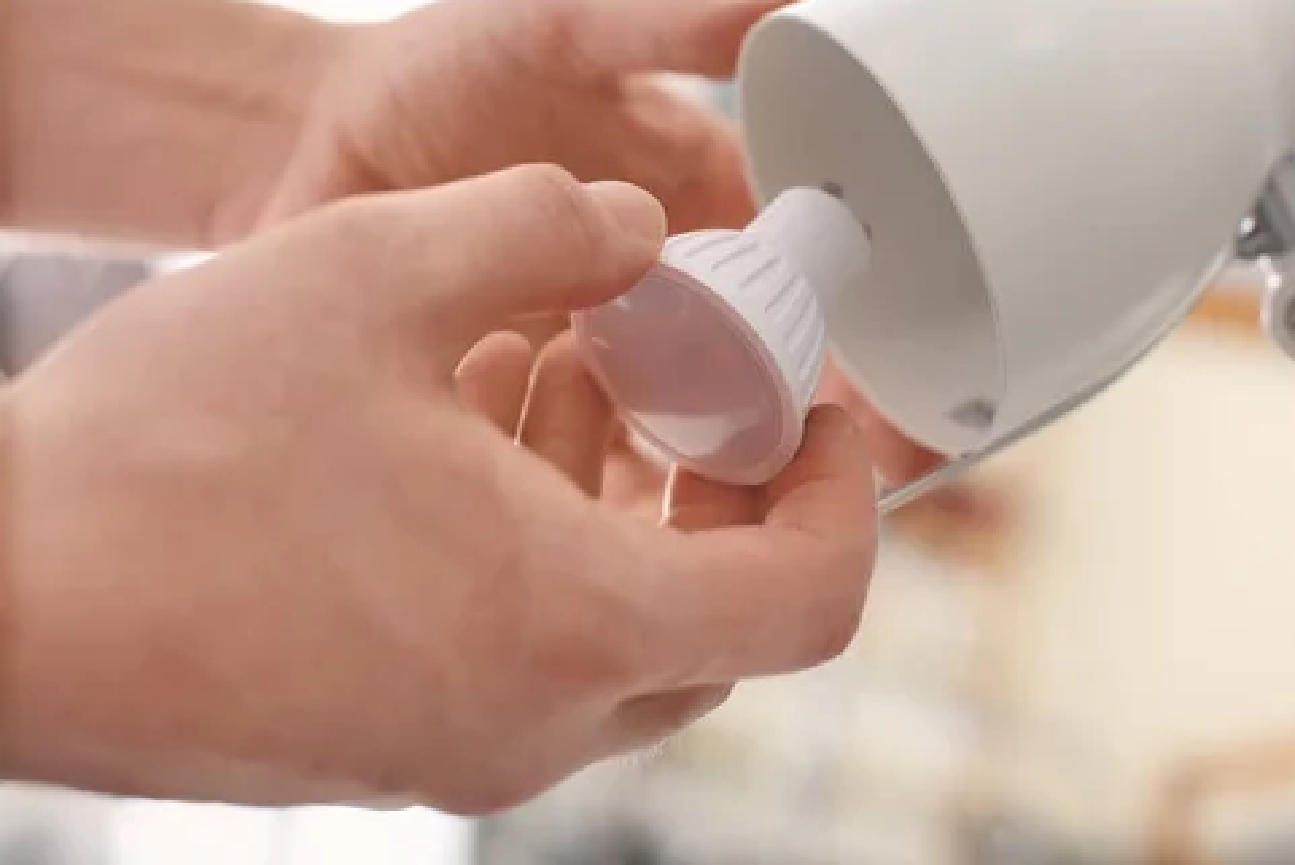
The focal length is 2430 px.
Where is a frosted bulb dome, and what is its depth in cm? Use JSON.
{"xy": [728, 338], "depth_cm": 41.7}
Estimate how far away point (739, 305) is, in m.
0.409
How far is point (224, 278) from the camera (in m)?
0.347
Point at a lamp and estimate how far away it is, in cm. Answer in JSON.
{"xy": [1064, 195], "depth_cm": 41.3}
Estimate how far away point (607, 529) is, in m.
0.359
